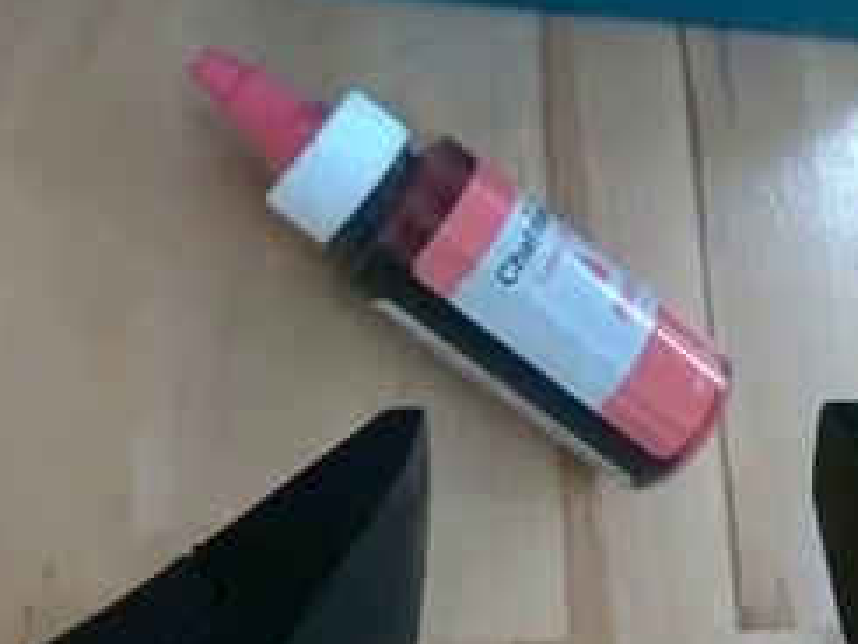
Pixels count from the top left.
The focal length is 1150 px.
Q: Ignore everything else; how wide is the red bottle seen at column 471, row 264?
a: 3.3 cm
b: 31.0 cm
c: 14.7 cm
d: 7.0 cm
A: a
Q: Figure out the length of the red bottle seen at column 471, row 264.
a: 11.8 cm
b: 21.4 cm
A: a
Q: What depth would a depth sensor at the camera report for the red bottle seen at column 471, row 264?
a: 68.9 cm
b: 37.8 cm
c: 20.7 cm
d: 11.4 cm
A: c
